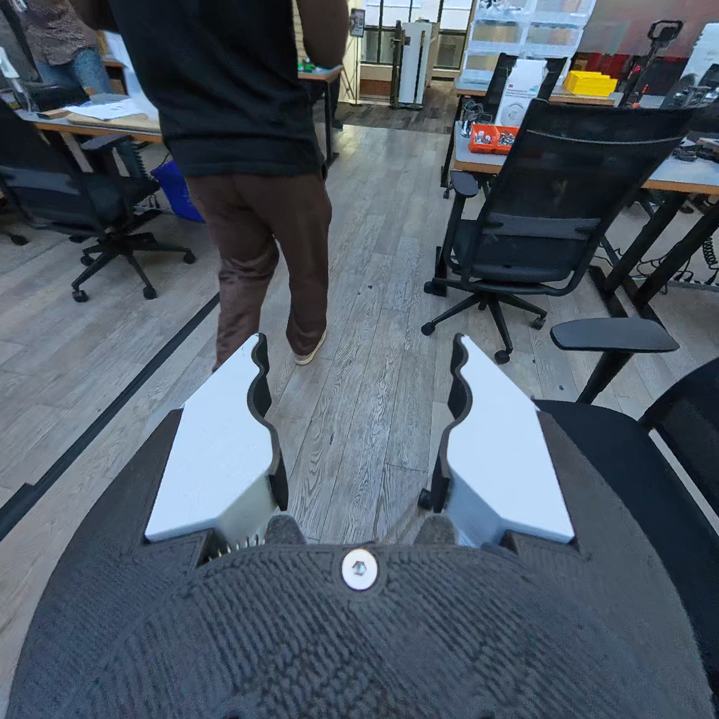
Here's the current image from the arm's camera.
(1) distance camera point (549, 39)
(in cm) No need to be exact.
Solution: 239 centimetres.
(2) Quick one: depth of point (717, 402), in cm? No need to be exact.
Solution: 63 centimetres.
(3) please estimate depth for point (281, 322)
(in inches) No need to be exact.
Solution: 66 inches.
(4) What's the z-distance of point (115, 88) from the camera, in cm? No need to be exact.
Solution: 205 centimetres.
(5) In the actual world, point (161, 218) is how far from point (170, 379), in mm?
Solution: 1762 millimetres.
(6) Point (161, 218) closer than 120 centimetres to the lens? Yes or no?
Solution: No.
